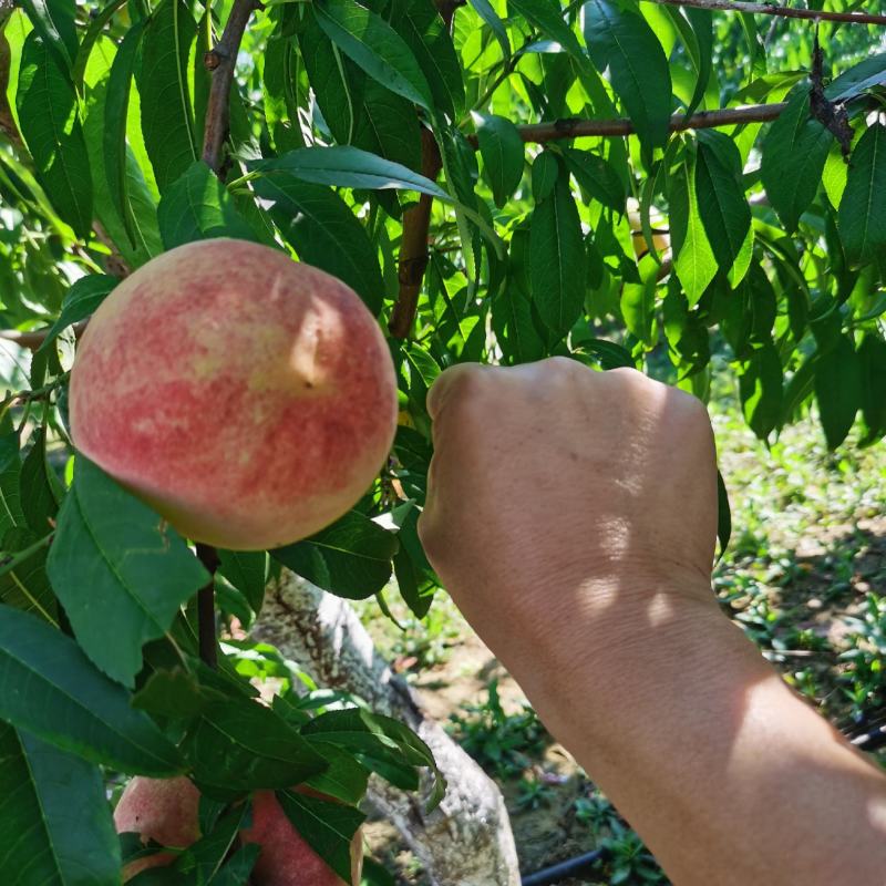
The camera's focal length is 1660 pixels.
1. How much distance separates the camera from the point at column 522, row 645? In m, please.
0.590m
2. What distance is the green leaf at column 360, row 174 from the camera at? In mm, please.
530mm
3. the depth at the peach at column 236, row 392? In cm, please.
47.4cm
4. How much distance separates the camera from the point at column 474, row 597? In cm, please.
60.1cm
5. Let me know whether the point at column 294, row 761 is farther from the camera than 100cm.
no
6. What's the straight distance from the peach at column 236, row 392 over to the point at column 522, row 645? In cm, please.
16.9cm
